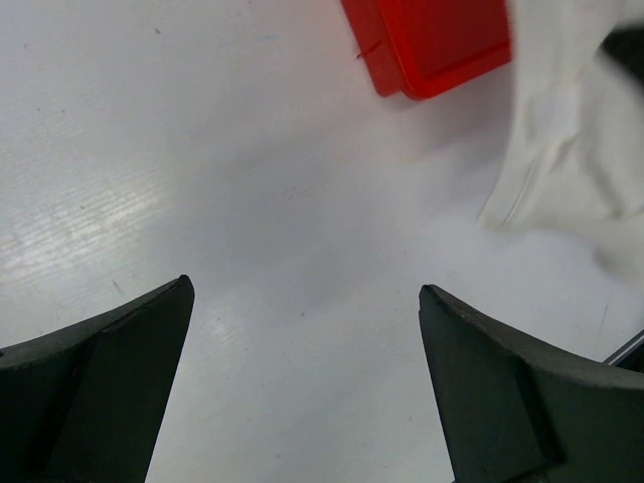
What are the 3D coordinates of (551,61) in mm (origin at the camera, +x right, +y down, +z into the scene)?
(126, -100, 213)

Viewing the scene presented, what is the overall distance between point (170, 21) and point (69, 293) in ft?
0.766

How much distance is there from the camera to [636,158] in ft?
0.723

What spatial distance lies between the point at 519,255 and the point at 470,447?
1.381 feet

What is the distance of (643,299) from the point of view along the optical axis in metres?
0.552

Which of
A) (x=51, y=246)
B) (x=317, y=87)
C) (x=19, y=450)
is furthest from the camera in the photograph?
(x=317, y=87)

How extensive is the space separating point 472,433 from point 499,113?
16.63 inches

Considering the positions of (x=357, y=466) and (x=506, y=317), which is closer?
(x=357, y=466)

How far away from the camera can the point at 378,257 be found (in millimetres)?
402

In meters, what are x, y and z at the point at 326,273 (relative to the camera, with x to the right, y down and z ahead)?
(0.006, 0.028, 0.384)

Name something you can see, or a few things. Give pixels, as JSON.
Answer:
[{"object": "t-shirt", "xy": [564, 151]}]

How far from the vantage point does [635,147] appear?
21.8cm

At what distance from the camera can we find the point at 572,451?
6.1 cm

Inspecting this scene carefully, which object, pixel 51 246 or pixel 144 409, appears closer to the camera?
pixel 144 409

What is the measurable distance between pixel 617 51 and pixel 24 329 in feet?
1.411

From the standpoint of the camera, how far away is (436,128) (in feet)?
1.346

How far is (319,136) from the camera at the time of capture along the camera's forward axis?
0.368 metres

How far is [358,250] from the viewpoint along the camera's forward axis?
393 mm
